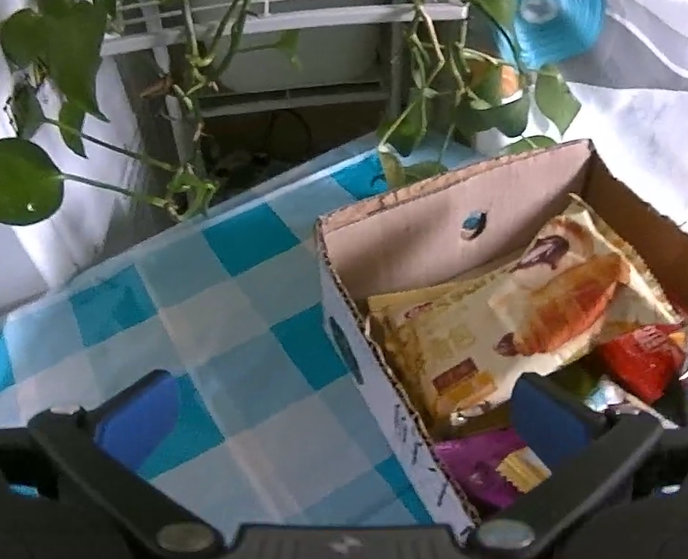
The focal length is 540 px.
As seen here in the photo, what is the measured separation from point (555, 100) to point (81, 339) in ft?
1.342

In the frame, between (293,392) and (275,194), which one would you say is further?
(275,194)

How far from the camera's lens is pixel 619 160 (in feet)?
1.604

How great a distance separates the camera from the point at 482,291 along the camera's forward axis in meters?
0.235

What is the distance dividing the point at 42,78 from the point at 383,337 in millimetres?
311

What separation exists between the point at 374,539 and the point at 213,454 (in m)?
0.237

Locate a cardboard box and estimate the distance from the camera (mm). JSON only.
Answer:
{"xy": [352, 313], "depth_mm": 241}

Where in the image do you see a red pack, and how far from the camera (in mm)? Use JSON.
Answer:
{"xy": [640, 353], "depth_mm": 229}

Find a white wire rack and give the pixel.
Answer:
(279, 0)

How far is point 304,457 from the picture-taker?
0.898ft

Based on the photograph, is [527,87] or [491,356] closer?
[491,356]

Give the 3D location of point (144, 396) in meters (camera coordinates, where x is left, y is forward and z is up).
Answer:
(0.044, 0.114, -0.026)

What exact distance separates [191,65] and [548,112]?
30.4 cm

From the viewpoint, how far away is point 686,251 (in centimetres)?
27.2

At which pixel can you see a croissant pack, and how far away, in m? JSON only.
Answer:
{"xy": [563, 299], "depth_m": 0.218}

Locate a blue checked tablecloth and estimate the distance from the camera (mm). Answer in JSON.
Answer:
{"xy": [177, 321], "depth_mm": 342}

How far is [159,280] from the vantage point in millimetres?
367

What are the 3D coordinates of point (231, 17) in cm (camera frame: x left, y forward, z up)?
(6.1, 26.3, 13.9)

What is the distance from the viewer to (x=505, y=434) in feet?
0.685

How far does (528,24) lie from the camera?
0.379 meters

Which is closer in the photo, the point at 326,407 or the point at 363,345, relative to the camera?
the point at 363,345

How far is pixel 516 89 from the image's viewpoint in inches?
15.97
